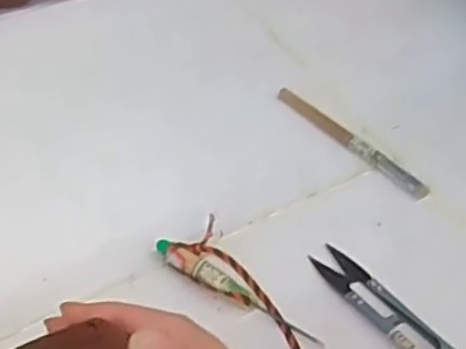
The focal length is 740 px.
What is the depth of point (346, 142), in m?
0.486
